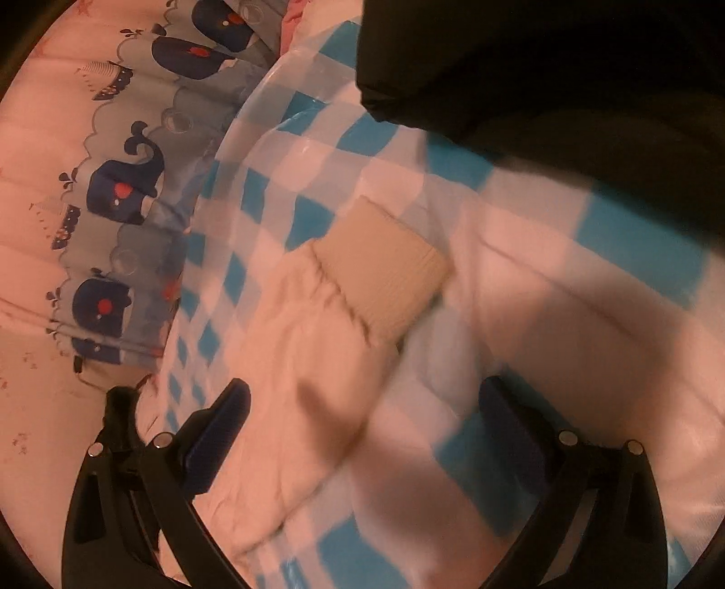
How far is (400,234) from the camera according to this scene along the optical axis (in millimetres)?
139

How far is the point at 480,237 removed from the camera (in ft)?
0.351

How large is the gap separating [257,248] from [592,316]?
0.298 meters

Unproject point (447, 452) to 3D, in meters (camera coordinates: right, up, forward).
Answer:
(0.035, -0.062, 0.101)

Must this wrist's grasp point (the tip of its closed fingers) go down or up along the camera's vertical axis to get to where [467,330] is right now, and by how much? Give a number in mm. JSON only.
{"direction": "up", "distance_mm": 26}

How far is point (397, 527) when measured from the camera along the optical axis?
3.99 inches

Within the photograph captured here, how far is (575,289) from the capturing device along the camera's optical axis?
0.250ft

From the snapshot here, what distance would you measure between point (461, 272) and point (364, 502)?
0.410 ft

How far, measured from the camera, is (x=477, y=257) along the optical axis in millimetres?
107

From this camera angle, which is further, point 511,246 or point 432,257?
point 432,257

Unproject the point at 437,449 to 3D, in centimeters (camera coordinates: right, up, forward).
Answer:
(3.1, -6.2, 10.4)

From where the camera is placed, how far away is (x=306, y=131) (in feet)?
0.814

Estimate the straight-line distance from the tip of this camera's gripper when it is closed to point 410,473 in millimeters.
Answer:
50

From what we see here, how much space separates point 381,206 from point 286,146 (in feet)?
0.564

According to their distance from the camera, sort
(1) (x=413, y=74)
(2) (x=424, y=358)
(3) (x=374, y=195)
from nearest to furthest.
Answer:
(1) (x=413, y=74), (2) (x=424, y=358), (3) (x=374, y=195)

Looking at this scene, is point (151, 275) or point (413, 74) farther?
point (151, 275)

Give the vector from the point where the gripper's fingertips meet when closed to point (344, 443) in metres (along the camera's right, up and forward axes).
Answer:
(-0.012, -0.041, 0.010)

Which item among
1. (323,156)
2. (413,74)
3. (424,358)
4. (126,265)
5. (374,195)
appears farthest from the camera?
(126,265)

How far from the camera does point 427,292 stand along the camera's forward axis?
0.410ft

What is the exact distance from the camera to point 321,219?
0.218 metres

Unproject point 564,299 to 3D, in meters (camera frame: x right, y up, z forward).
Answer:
(0.070, 0.001, 0.079)

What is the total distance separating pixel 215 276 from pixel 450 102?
1.222 ft

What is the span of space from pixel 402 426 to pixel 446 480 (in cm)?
3.3

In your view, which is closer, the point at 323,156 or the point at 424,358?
the point at 424,358

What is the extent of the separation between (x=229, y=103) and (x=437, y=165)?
65.4cm

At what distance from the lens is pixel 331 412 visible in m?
0.145

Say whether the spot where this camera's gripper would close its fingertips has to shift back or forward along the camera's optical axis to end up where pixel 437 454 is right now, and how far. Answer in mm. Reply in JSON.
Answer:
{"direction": "back", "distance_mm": 26}
